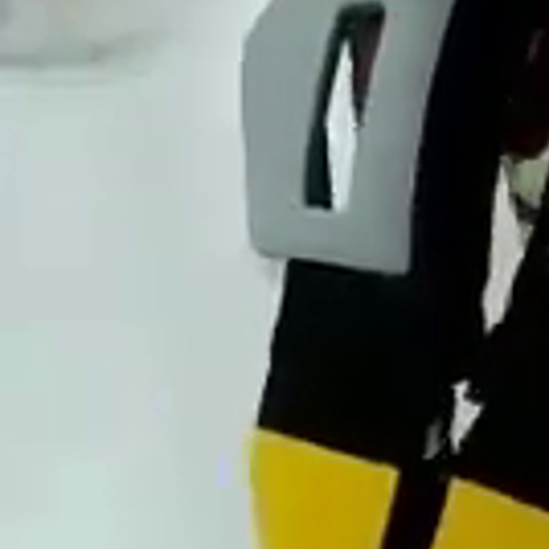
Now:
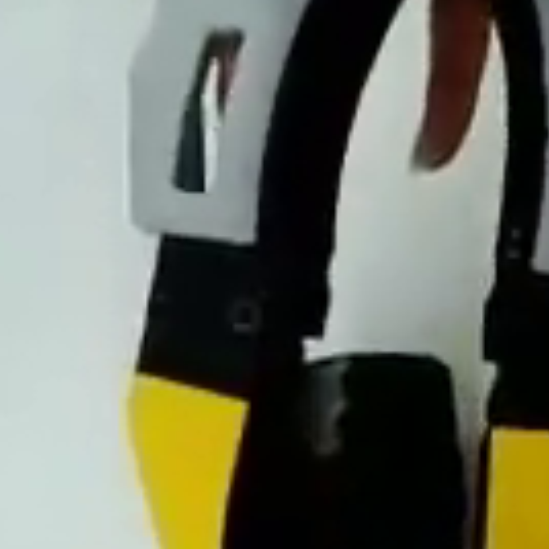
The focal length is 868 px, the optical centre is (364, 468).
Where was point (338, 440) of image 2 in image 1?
moved
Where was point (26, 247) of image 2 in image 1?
[50, 327]
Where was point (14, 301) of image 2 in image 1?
[38, 372]
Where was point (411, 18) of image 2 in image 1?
hidden
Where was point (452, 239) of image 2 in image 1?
hidden
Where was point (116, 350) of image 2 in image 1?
[136, 417]
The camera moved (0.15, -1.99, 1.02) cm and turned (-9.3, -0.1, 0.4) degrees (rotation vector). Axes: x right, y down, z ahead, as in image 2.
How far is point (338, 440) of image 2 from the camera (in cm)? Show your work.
Same point in image 1: it moved, so can't triangulate
Depth ≈ 15.2 cm
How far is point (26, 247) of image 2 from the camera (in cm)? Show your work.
Same point in image 1: (50, 327)
Lens distortion: too large to triangulate
Depth ≈ 23.9 cm
